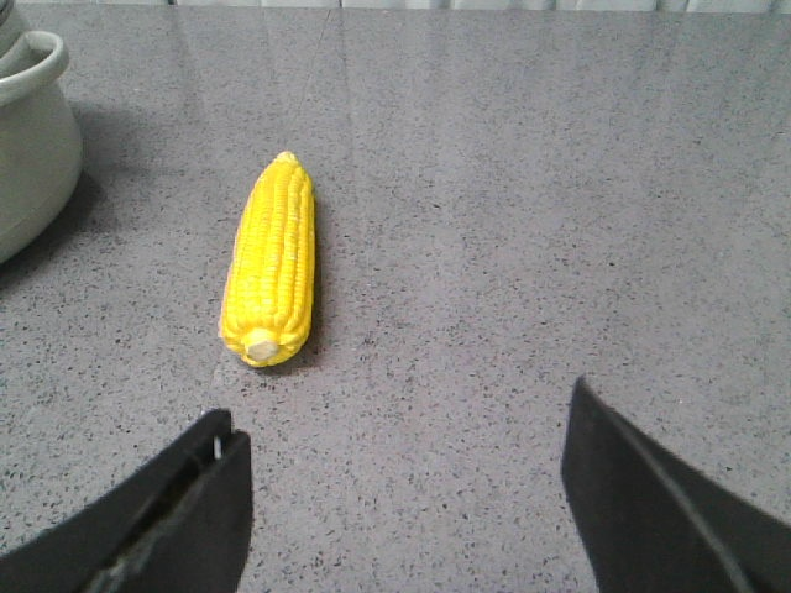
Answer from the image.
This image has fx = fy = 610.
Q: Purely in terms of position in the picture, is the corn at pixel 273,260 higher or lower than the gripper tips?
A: higher
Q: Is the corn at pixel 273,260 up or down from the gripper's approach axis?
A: down
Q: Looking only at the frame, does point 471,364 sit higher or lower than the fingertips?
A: higher
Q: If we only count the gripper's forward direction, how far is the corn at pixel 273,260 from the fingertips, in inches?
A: 8.6 inches
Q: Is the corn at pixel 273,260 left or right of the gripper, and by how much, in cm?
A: left 6.9 centimeters
